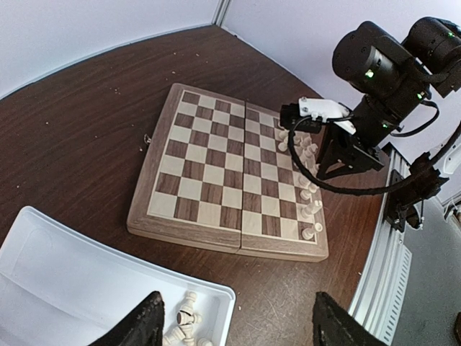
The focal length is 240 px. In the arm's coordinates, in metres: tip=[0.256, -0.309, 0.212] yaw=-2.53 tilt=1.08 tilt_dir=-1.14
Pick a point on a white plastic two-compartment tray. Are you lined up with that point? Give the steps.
White plastic two-compartment tray: pixel (69, 286)
Where the gripper would land if lowered vertically: (185, 320)
Error right in the picture ~ -0.140 m
Error up in the picture ~ 0.014 m
Picture right, in the arm's axes = (cos(yaw), sin(yaw)) = (cos(-2.53), sin(-2.53)) = (-0.819, -0.574)
Picture up, in the arm's axes = (-sin(yaw), cos(yaw)) = (0.574, -0.819)
Move = error right * picture right + error up * picture up = -0.140 * (-0.819, -0.574) + 0.014 * (0.574, -0.819) = (0.123, 0.069) m
New position = tip + move = (0.256, -0.309) + (0.123, 0.069) = (0.379, -0.240) m
Length of the move = sqrt(0.123**2 + 0.069**2) = 0.141 m
Lined up (within 0.02 m)? 0.141 >= 0.02, so no
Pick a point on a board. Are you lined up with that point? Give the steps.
Board: pixel (218, 189)
Where the gripper would land if lowered vertically: (185, 320)
Error right in the picture ~ 0.026 m
Error up in the picture ~ 0.173 m
Picture right, in the arm's axes = (cos(yaw), sin(yaw)) = (cos(-2.53), sin(-2.53)) = (-0.819, -0.574)
Picture up, in the arm's axes = (-sin(yaw), cos(yaw)) = (0.574, -0.819)
Move = error right * picture right + error up * picture up = 0.026 * (-0.819, -0.574) + 0.173 * (0.574, -0.819) = (0.078, -0.157) m
New position = tip + move = (0.256, -0.309) + (0.078, -0.157) = (0.334, -0.466) m
Length of the move = sqrt(0.078**2 + (-0.157)**2) = 0.175 m
Lined up (within 0.02 m)? 0.175 >= 0.02, so no
